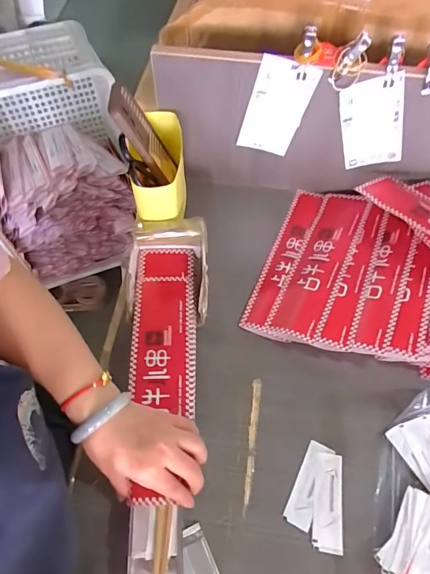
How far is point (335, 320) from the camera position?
1.599 feet

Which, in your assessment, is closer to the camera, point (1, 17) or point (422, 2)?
point (422, 2)

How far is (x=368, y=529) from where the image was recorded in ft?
1.30

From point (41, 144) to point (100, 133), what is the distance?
0.20 metres

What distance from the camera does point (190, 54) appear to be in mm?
505

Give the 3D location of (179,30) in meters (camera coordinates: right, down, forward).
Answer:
(-0.051, -0.360, 0.549)

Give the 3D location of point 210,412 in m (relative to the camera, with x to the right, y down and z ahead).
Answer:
(-0.006, 0.157, 0.454)

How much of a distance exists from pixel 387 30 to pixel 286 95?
14.7cm

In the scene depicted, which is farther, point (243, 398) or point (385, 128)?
point (385, 128)

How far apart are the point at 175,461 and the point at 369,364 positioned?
11.09 inches

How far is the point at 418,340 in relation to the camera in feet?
1.49

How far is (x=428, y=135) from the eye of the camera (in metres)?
0.54

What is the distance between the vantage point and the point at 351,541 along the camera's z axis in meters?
0.39

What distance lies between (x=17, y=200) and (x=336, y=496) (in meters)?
1.04

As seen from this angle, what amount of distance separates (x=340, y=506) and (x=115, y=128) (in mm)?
1239

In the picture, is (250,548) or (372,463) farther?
(372,463)

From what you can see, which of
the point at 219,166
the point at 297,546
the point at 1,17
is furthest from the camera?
the point at 1,17

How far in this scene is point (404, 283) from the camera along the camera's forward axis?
0.50 m

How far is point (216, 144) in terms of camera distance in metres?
0.61

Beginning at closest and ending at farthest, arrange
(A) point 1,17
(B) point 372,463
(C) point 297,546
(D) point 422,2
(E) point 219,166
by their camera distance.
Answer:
1. (C) point 297,546
2. (B) point 372,463
3. (D) point 422,2
4. (E) point 219,166
5. (A) point 1,17

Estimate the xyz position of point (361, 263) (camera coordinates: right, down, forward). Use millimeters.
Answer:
(208, -31, 537)

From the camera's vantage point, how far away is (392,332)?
465 mm

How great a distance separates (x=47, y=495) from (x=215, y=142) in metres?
0.53
